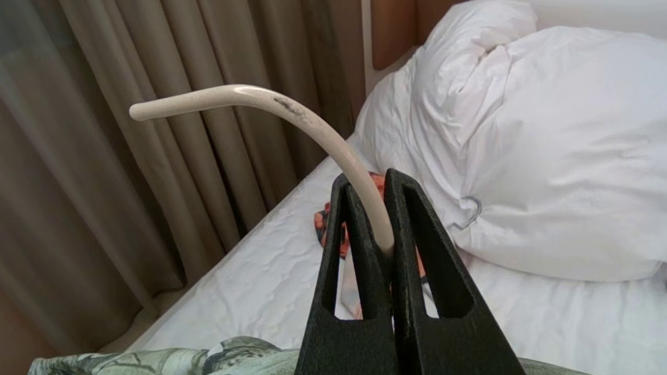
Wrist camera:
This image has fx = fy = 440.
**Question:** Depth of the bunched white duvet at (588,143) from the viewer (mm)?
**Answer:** I'd say 877 millimeters.

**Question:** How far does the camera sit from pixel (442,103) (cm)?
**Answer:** Its depth is about 103.5 centimeters.

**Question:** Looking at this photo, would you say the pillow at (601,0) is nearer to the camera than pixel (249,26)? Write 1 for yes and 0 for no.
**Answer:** 1

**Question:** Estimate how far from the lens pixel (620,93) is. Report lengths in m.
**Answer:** Estimated at 0.895 meters.

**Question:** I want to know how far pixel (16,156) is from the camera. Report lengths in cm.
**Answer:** Close to 141.3 centimeters.

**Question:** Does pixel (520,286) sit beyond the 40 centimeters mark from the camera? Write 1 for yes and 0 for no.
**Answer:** 1

